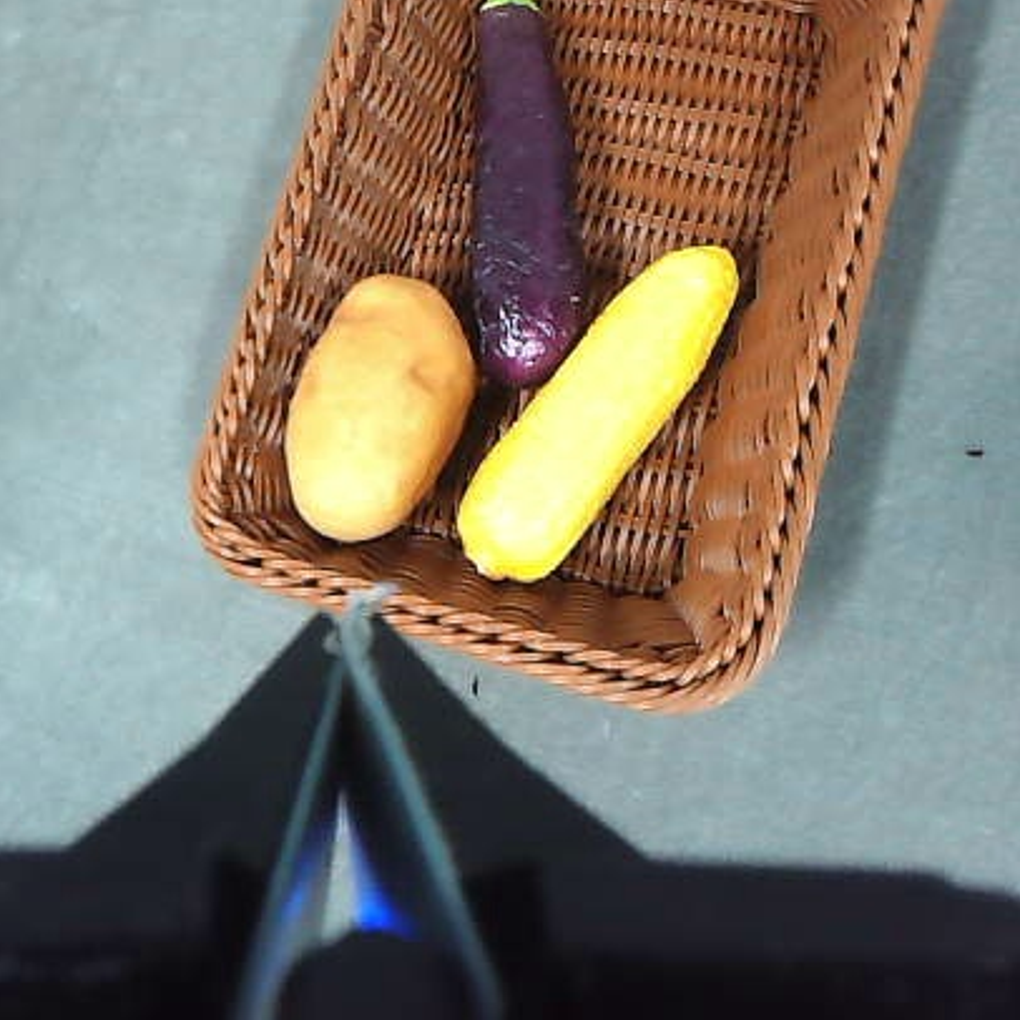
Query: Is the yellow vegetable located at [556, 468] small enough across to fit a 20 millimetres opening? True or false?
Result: False
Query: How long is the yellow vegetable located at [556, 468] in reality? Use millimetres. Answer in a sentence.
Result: End to end, the yellow vegetable located at [556, 468] spans about 132 millimetres.
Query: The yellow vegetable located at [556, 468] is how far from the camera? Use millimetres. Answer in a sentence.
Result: Judging by eye, the yellow vegetable located at [556, 468] is 361 millimetres from the camera.
